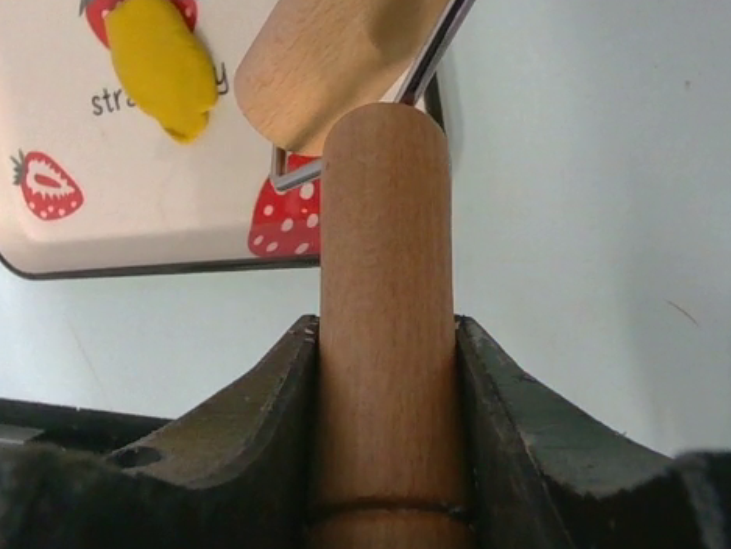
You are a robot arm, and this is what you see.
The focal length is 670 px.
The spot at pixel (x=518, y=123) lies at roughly 29.0 centimetres from the camera.
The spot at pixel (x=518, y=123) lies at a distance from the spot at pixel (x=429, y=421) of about 20.8 centimetres.
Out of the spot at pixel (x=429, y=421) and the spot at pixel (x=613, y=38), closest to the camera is the spot at pixel (x=429, y=421).
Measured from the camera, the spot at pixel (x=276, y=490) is 9.0 centimetres away.
